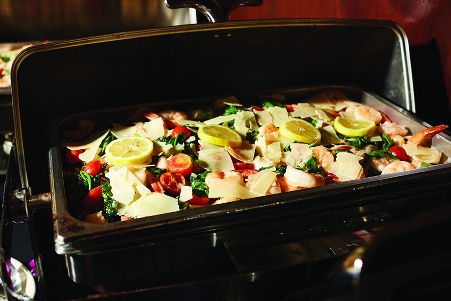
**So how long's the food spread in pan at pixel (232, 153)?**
I'd put the food spread in pan at pixel (232, 153) at 48.1 centimeters.

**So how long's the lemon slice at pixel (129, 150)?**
I'd put the lemon slice at pixel (129, 150) at 5.9 centimeters.

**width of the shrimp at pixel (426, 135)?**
About 2.3 centimeters.

